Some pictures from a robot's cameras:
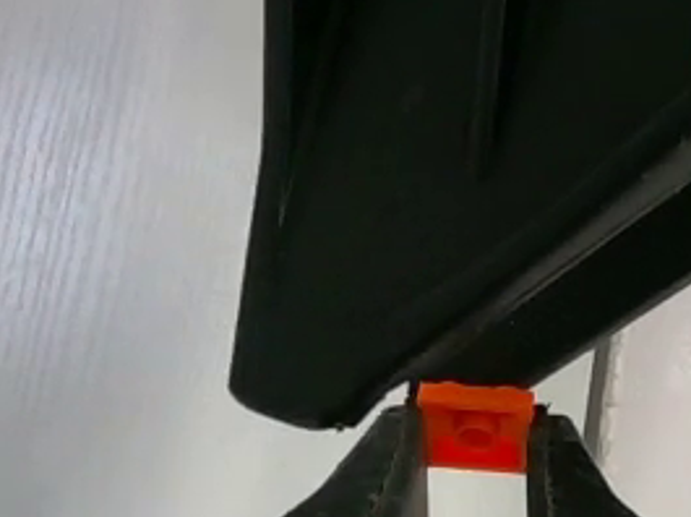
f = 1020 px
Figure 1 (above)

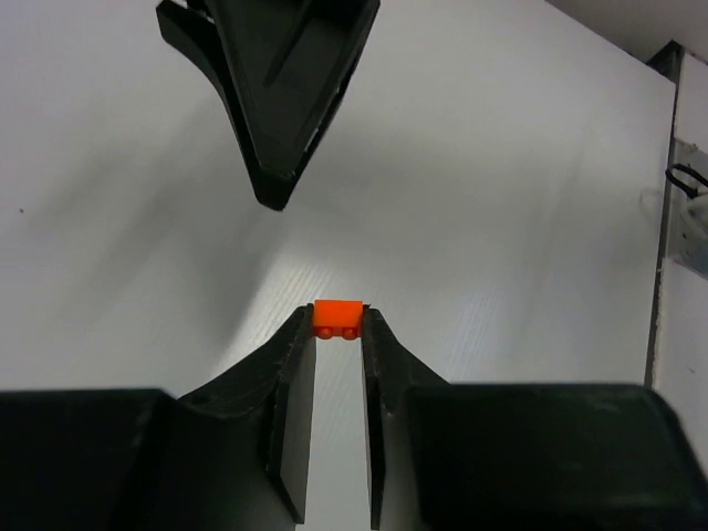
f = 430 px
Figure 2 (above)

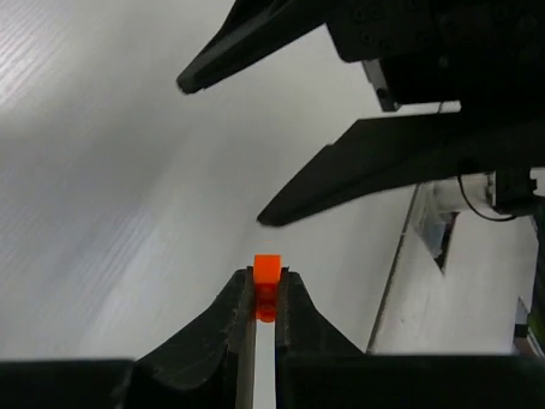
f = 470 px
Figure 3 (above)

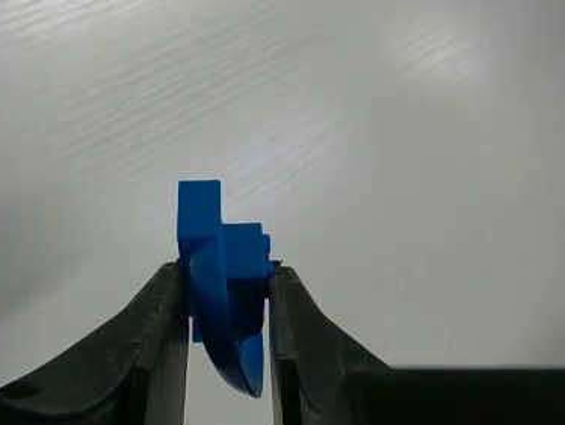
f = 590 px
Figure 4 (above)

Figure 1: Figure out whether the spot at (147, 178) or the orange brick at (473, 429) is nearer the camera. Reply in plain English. That would be the orange brick at (473, 429).
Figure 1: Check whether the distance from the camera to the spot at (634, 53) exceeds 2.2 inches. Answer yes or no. Yes
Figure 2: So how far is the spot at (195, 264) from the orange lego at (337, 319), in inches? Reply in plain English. It's about 9.3 inches.
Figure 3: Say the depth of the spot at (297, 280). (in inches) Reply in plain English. The camera is 5.2 inches from the spot at (297, 280).
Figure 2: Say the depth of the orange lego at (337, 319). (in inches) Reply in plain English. Approximately 5.4 inches.
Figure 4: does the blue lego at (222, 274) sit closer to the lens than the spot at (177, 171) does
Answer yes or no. Yes
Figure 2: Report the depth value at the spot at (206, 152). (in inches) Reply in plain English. It's about 14.9 inches away.
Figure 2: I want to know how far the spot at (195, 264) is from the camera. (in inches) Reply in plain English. Looks like 13.3 inches.
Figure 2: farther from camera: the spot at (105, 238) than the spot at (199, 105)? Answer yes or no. No
